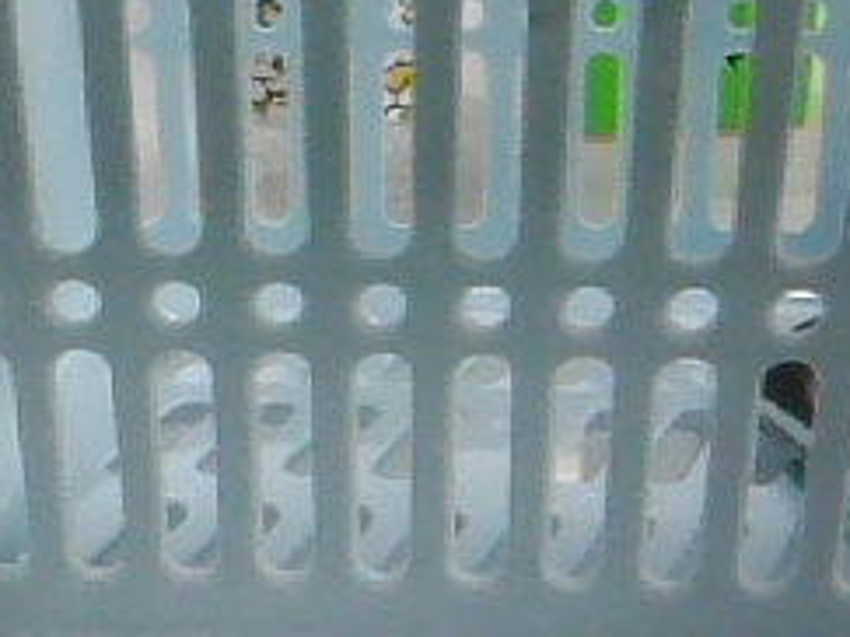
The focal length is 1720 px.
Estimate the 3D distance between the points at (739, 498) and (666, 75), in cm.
9.0
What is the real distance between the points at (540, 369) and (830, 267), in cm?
5.6
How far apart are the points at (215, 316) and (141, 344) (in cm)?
1.5
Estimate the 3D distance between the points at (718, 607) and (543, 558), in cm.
3.7
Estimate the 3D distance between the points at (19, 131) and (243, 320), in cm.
5.4
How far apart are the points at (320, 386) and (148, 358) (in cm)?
3.3
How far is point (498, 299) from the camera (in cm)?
31.5
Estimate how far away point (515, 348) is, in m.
0.320
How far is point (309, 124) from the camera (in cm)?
30.2
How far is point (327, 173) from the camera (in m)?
0.306
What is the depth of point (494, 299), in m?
0.315
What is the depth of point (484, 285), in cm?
31.4
